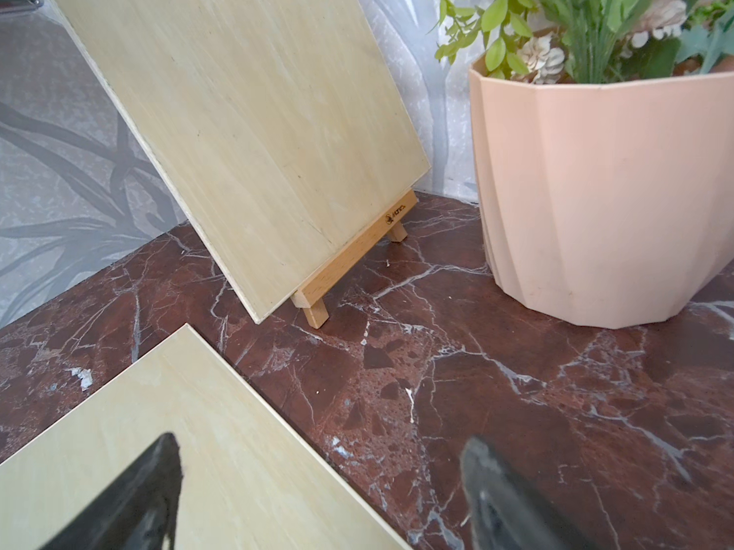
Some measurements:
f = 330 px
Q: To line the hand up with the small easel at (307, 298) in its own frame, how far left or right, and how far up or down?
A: 1.2 centimetres to the left, 7.5 centimetres down
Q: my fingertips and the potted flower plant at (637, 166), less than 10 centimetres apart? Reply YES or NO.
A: NO
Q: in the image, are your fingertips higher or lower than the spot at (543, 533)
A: Higher
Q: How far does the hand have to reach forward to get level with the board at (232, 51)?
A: 27.2 centimetres
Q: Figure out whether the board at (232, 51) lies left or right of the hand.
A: Left
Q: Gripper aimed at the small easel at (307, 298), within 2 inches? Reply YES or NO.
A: NO
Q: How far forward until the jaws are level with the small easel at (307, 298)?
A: 19.0 centimetres
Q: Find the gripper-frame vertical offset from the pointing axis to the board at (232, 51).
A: 10.9 centimetres up
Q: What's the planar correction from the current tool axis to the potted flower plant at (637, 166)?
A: 17.2 centimetres to the right, 4.9 centimetres up
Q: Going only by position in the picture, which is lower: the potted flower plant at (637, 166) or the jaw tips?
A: The jaw tips
